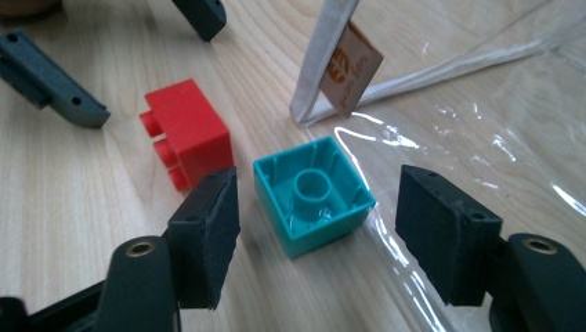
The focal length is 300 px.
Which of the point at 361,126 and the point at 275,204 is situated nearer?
the point at 275,204

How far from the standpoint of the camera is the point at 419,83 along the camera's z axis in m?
0.164

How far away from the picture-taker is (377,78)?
0.170 metres

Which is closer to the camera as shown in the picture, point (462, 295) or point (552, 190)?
point (462, 295)

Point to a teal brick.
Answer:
(314, 194)

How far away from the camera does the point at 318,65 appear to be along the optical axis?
0.113 m

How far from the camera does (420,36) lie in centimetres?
19.6

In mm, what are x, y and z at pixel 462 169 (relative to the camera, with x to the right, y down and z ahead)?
(78, 2, 137)

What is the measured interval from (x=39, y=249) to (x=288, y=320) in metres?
0.091

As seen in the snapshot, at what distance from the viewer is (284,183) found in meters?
0.117

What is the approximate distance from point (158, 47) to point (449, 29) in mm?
189

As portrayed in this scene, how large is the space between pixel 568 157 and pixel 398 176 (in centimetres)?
9.0

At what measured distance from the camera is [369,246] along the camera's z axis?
0.374 ft

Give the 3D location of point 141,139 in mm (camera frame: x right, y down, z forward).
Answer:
(-68, -12, 136)

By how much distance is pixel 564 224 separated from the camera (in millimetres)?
125

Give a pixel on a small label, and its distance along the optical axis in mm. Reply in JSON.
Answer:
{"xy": [348, 71], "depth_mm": 105}

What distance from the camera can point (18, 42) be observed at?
10.6 centimetres

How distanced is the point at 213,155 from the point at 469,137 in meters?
0.124
